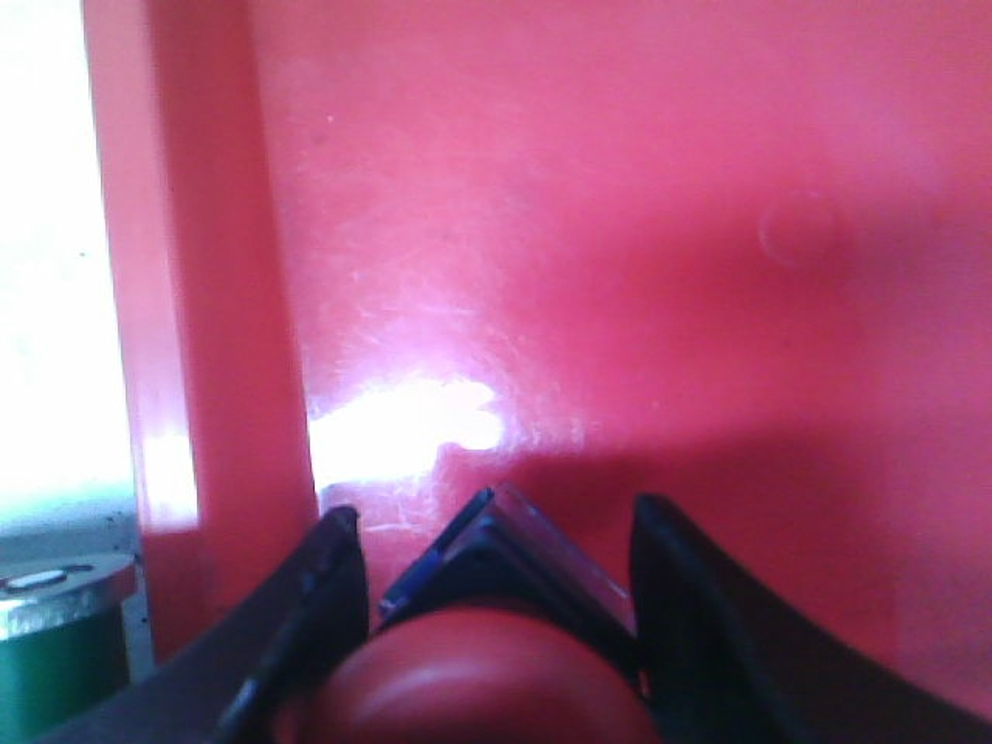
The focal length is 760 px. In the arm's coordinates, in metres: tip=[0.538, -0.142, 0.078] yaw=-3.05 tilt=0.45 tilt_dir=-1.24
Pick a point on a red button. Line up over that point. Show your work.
Red button: at (473, 679)
Going straight down, the gripper lands at: (510, 563)
Gap right in the image: about -0.001 m
Gap up in the image: about -0.007 m
Image right, in the arm's axes = (cos(yaw), sin(yaw)) = (cos(-3.05), sin(-3.05)) = (-0.996, -0.091)
Image up, in the arm's axes = (-sin(yaw), cos(yaw)) = (0.091, -0.996)
Move = gap right * image right + gap up * image up = -0.001 * (-0.996, -0.091) + (-0.007) * (0.091, -0.996) = (0.000, 0.007) m
New position = tip + move = (0.538, -0.142) + (0.000, 0.007) = (0.538, -0.135) m
Length of the move = sqrt(0.000^2 + 0.007^2) = 0.007 m
Already lined up (within 0.02 m)? 0.007 < 0.02, so yes
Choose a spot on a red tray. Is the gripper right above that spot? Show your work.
Red tray: at (622, 234)
Going straight down, the gripper lands at: (510, 563)
Gap right in the image: about 0.021 m
Gap up in the image: about 0.061 m
Image right, in the arm's axes = (cos(yaw), sin(yaw)) = (cos(-3.05), sin(-3.05)) = (-0.996, -0.091)
Image up, in the arm's axes = (-sin(yaw), cos(yaw)) = (0.091, -0.996)
Move = gap right * image right + gap up * image up = 0.021 * (-0.996, -0.091) + 0.061 * (0.091, -0.996) = (-0.015, -0.063) m
New position = tip + move = (0.538, -0.142) + (-0.015, -0.063) = (0.523, -0.205) m
Length of the move = sqrt((-0.015)^2 + (-0.063)^2) = 0.065 m
Lined up (within 0.02 m)? 0.065 >= 0.02, so no
